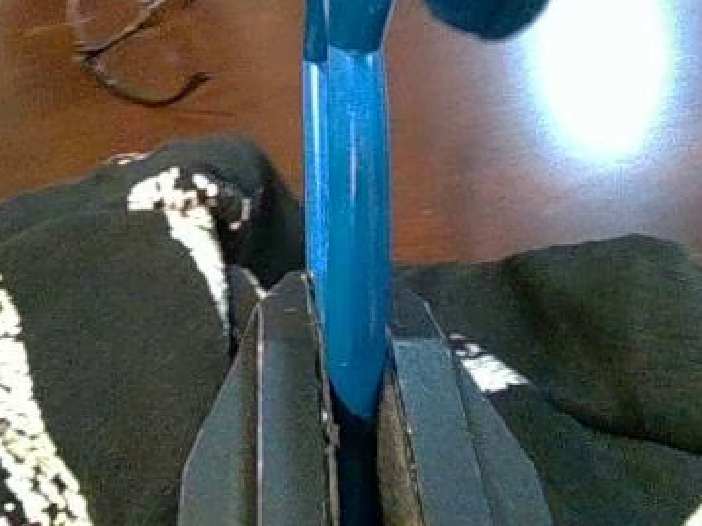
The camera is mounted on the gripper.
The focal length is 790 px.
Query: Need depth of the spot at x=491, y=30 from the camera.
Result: 83 mm.
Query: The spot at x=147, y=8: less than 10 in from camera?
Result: No.
